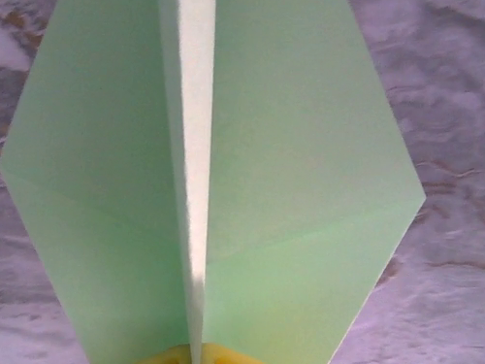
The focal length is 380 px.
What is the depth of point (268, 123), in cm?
7.9
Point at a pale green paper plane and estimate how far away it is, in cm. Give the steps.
Position in the image: (279, 161)
Opposite edges: (8, 185), (420, 185)
Size in the image = 420 − 8 = 412 px
Actual size ≈ 8.8 cm
Distance = focal length × actual size / size in the image = 380 × 8.8 / 412 = 8.1 cm
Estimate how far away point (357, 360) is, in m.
0.139
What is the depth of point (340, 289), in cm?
8.8
